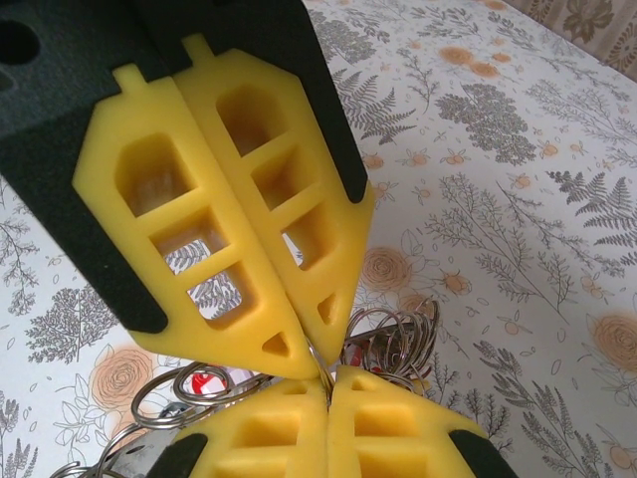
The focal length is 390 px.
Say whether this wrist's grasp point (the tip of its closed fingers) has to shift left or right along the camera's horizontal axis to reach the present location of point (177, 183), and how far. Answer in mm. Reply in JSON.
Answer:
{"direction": "left", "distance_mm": 27}

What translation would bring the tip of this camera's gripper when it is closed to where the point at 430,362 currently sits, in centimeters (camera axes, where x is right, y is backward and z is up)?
(7.1, -16.3, -4.7)

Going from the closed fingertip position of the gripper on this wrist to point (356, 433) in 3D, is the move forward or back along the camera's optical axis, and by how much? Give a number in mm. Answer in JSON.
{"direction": "back", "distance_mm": 25}

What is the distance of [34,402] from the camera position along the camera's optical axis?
24.1cm

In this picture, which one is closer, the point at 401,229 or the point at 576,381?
the point at 576,381

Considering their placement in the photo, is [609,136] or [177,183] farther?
[609,136]

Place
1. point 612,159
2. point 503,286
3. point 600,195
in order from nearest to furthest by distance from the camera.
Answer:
point 503,286 < point 600,195 < point 612,159

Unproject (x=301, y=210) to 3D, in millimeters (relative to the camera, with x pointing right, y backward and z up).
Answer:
(-4, -71, 5)

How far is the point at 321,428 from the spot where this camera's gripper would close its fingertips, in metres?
0.030

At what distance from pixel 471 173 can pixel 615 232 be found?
12.6cm

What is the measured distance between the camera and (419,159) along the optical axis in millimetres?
368

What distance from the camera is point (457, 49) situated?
48.6 centimetres

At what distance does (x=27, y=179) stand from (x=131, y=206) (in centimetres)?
1.5

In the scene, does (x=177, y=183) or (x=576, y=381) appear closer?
(x=177, y=183)

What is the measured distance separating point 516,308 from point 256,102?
0.271 meters

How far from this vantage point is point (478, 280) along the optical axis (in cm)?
29.3

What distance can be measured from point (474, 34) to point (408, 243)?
0.360 meters

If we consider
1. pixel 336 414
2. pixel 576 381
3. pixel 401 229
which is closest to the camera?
pixel 336 414

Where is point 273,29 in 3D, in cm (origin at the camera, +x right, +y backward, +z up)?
(-0.8, -6.3, 3.4)

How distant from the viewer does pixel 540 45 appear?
0.492 meters

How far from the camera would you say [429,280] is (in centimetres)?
29.3

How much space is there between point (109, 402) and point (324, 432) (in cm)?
23.4

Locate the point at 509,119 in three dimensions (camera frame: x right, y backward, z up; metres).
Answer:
(0.197, -0.405, 0.125)

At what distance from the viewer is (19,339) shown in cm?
26.5

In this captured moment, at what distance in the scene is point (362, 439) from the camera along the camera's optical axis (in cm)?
6.0

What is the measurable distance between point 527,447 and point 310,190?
23.9 centimetres

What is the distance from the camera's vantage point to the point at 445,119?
1.323ft
